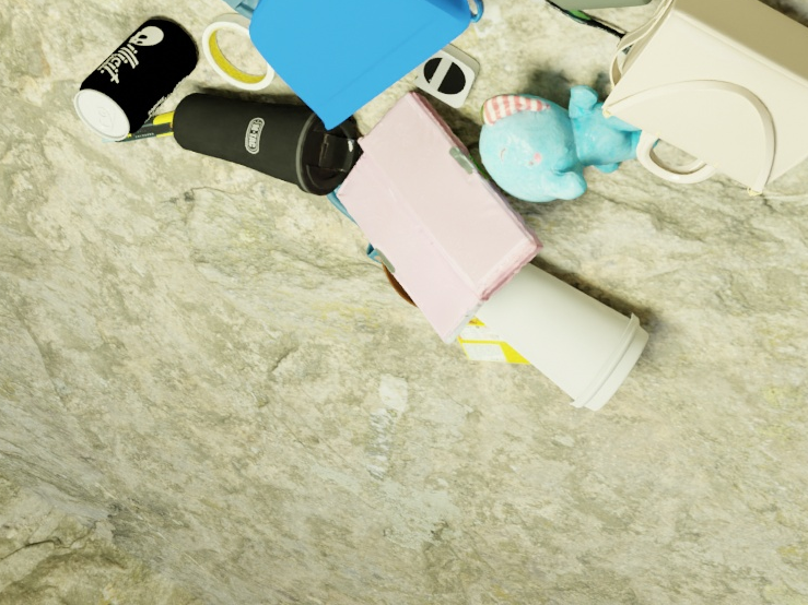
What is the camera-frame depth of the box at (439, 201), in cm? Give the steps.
Edge pixels: (367, 133), (493, 294)
Real size parallel to the image plane ≈ 22.2 cm
Size in the image = √((493 − 367)² + (294 − 133)²) = 204 px
Focal length ≈ 1000 px
Distance from the camera = focal length × real size ÷ size in the image = 1000 × 22.2 ÷ 204 = 108.8 cm
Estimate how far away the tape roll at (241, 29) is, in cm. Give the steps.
Edge pixels: (217, 18), (259, 90)
Real size parallel to the image plane ≈ 9.7 cm
Size in the image = √((259 − 217)² + (90 − 18)²) = 83 px
Distance from the camera = focal length × real size ÷ size in the image = 1000 × 9.7 ÷ 83 = 116.9 cm
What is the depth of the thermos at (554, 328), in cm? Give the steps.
Edge pixels: (484, 303), (628, 375)
Real size parallel to the image plane ≈ 19.4 cm
Size in the image = √((628 − 484)² + (375 − 303)²) = 161 px
Distance from the camera = focal length × real size ÷ size in the image = 1000 × 19.4 ÷ 161 = 120.5 cm
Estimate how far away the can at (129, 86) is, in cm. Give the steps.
Edge pixels: (184, 28), (90, 127)
Real size parallel to the image plane ≈ 15.9 cm
Size in the image = √((184 − 90)² + (127 − 28)²) = 137 px
Distance from the camera = focal length × real size ÷ size in the image = 1000 × 15.9 ÷ 137 = 116.1 cm
